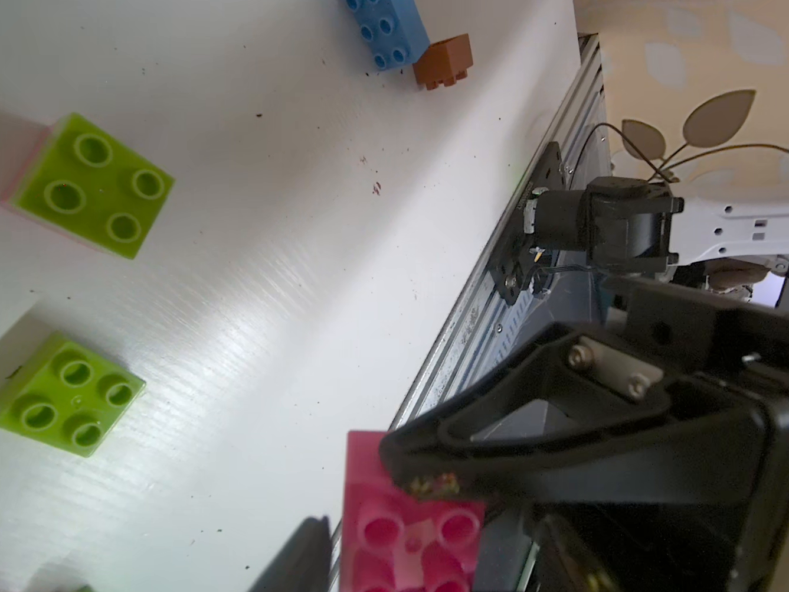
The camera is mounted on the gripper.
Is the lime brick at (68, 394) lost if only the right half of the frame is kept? Yes
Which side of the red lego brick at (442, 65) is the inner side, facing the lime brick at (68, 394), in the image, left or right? Left
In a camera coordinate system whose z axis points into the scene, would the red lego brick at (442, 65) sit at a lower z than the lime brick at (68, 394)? No
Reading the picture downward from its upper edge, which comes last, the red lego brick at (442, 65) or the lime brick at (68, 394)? The lime brick
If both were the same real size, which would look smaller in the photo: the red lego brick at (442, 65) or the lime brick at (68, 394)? The red lego brick
